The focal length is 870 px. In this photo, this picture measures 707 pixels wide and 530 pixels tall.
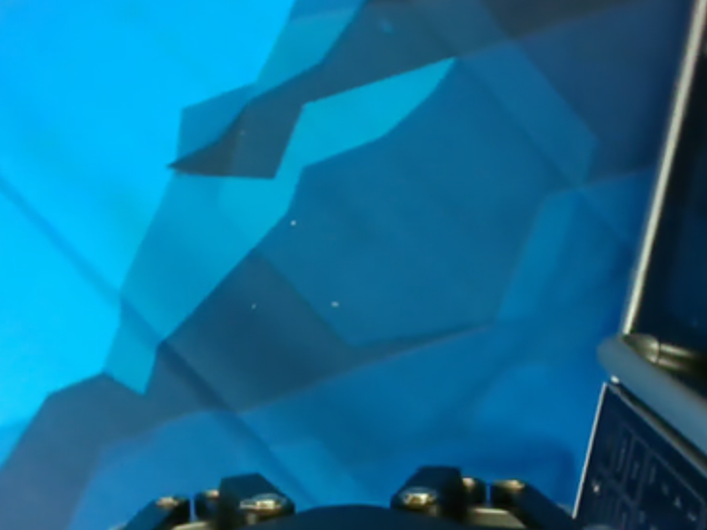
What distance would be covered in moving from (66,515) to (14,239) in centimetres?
15.0

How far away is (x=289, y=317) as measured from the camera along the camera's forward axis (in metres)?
0.452

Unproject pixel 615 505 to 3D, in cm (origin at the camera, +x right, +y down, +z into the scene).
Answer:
(12.0, 11.0, 39.9)

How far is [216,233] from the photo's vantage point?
17.46 inches

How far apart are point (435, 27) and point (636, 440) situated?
0.219 meters

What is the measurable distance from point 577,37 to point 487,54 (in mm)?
46

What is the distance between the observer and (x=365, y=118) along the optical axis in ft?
1.437

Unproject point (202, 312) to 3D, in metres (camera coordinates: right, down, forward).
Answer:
(-0.078, 0.024, 0.449)

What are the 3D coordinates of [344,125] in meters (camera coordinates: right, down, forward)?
(-0.004, -0.071, 0.438)

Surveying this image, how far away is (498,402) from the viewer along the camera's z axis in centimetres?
46.4

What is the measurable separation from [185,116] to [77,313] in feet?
0.380

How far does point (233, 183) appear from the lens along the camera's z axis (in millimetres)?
440

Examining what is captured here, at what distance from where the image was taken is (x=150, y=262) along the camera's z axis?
444 millimetres

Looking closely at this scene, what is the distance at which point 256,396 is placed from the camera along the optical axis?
458 mm

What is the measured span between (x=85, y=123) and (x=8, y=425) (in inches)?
6.41

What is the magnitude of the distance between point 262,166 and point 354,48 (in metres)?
0.075

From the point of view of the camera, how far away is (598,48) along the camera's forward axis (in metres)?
0.438

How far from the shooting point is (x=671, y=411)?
30.1cm
